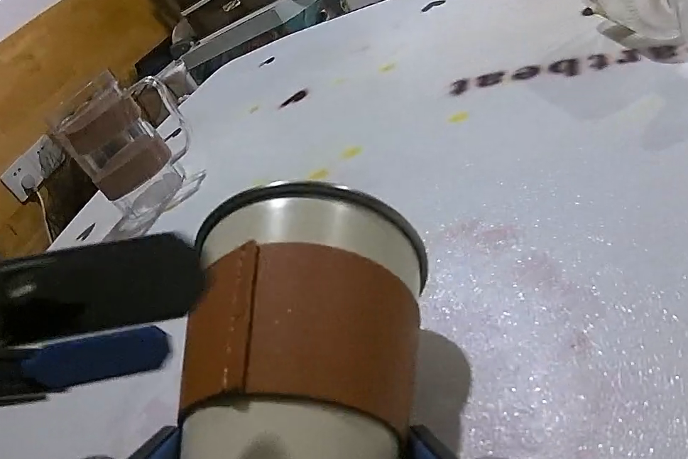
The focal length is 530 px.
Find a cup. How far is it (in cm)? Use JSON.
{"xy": [300, 347], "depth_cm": 11.3}
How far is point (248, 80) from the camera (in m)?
0.637
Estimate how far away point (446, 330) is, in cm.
19.3
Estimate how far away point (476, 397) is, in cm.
16.7
